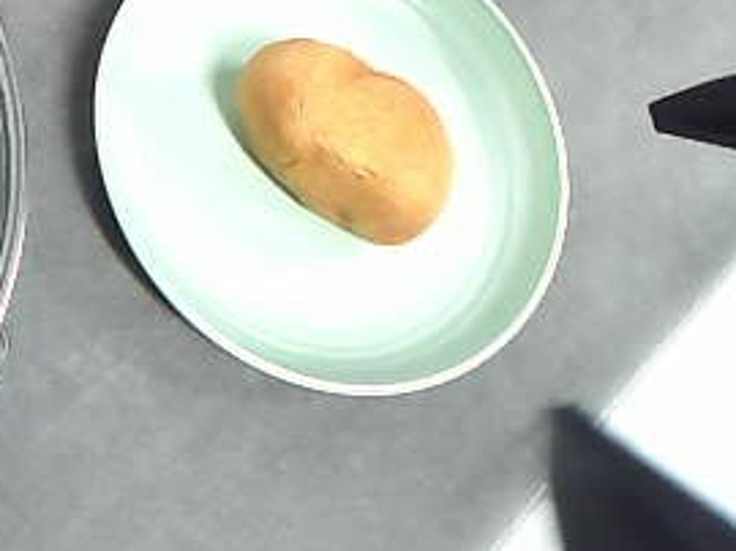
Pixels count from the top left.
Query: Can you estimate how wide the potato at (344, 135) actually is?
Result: 60 mm
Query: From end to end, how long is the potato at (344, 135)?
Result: 94 mm
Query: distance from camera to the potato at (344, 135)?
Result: 474 mm
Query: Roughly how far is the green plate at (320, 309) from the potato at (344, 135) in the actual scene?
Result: 70 mm
